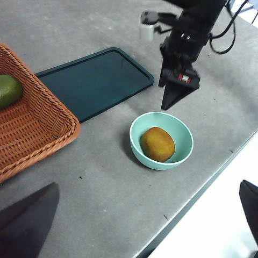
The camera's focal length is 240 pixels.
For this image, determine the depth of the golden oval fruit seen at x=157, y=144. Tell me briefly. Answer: 17.7 in from the camera.
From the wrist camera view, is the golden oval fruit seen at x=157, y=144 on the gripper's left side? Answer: no
